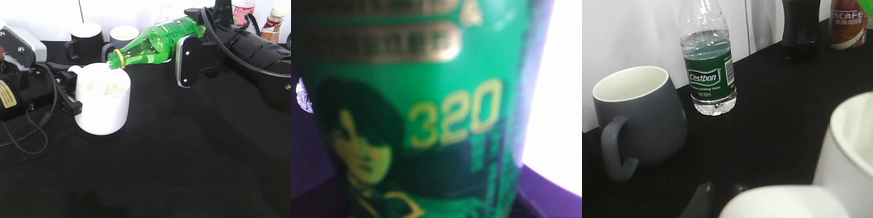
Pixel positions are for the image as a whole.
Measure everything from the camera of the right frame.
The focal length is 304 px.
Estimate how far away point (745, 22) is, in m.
0.483
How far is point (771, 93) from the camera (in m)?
0.398
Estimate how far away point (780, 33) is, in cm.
53.8
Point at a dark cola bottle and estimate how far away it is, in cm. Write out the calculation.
Position in the image: (799, 20)
Opposite edges: (784, 23), (819, 23)
Apparent span = 819 - 784 = 35 px
Physical span: about 4.8 cm
Depth = focal length * physical span / apparent span = 304 * 4.8 / 35 = 41.7 cm
